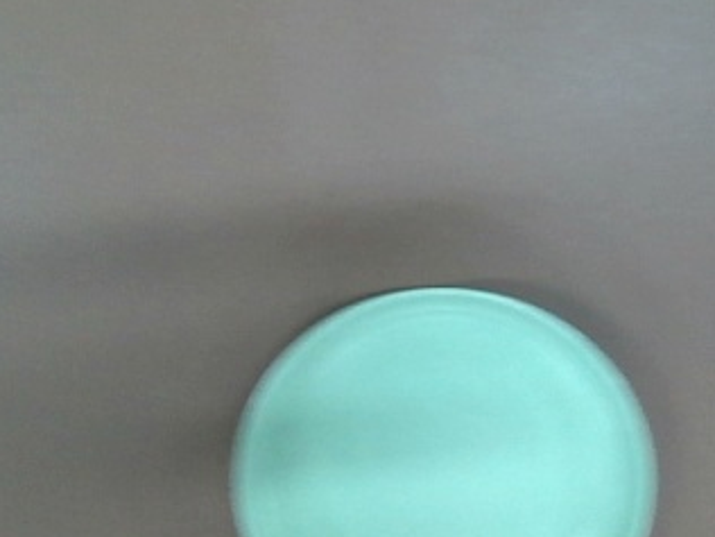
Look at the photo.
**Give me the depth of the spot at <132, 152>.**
43.3 centimeters.

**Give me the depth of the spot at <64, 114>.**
43.4 centimeters.

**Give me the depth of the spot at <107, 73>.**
42.9 centimeters.

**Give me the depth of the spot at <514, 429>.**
42.0 centimeters.

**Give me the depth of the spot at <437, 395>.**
42.3 centimeters.

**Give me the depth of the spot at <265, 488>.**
43.0 centimeters.

